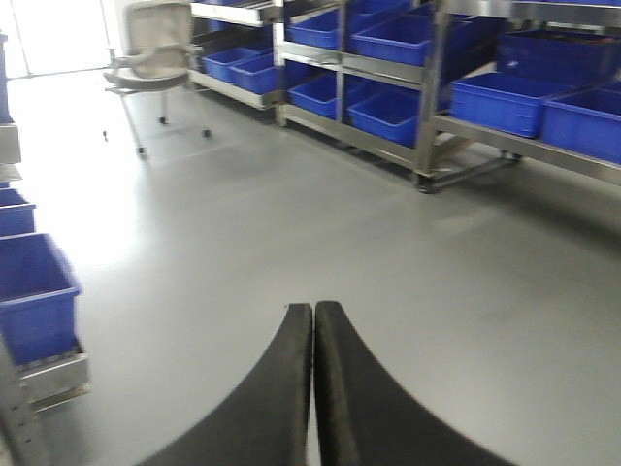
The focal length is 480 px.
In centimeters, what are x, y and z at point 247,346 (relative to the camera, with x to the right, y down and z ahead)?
(-18.7, 39.7, 148.4)

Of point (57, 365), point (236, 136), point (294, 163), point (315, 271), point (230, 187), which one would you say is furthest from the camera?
point (236, 136)

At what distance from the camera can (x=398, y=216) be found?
2216mm

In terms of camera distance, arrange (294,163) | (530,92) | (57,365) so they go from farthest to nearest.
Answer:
(294,163), (530,92), (57,365)

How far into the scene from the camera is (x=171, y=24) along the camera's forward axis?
2879 millimetres

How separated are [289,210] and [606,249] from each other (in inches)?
53.06

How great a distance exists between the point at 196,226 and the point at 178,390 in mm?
963

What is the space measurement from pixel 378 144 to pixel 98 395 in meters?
1.899

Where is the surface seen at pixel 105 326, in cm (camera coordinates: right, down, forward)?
(-65.9, 35.5, 157.4)

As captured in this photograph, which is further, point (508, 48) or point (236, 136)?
point (236, 136)

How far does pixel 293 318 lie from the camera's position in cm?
10.7

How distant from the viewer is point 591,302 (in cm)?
164.2

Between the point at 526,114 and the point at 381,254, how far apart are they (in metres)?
0.818

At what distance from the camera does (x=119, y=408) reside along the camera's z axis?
127.4cm

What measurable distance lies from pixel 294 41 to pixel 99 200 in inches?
63.10

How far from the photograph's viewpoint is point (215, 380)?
4.446 ft

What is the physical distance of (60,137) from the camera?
326.5cm

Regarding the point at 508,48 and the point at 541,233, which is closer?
the point at 541,233

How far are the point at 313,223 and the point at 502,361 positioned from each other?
1.022 metres

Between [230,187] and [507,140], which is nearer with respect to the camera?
[507,140]

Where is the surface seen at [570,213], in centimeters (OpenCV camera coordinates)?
(120.0, -1.9, 222.7)

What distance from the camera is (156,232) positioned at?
2.124m

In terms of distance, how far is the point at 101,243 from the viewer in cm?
204.1
